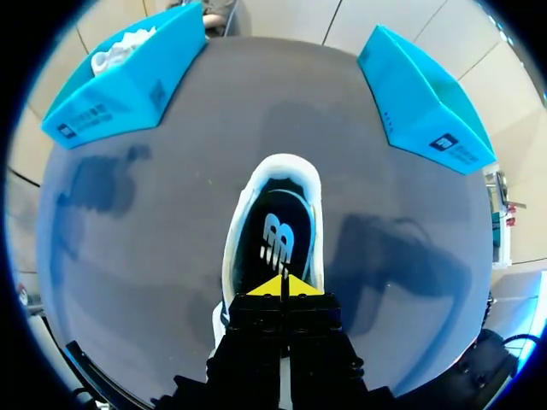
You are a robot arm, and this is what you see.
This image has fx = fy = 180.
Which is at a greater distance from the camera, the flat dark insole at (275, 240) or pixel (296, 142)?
pixel (296, 142)
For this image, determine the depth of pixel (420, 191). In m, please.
0.275
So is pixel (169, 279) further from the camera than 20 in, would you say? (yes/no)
No
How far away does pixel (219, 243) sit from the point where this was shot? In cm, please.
20.5
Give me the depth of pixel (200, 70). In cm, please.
25.2
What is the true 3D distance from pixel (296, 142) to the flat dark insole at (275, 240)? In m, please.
0.164
